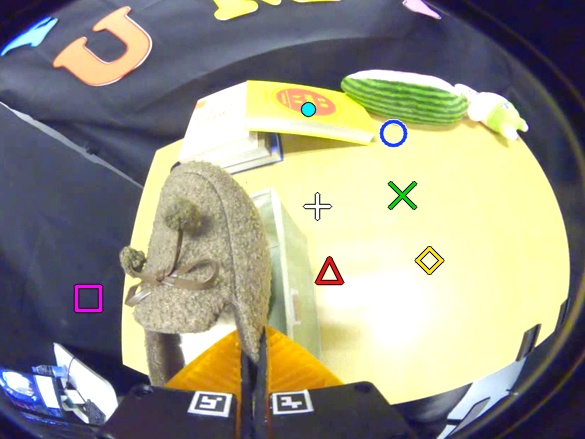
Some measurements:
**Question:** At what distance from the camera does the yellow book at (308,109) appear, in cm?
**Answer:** about 40.4cm

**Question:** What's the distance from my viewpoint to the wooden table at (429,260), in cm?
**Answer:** about 31.2cm

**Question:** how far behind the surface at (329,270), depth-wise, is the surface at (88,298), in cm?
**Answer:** about 23.5cm

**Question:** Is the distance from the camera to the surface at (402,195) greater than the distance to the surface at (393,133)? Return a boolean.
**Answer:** false

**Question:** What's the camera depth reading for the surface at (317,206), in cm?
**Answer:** about 41.6cm

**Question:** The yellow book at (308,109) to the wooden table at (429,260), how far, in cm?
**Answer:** about 37.5cm

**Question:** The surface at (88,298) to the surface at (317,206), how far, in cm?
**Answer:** about 93.4cm

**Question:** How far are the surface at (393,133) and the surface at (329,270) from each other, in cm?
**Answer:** about 37.6cm

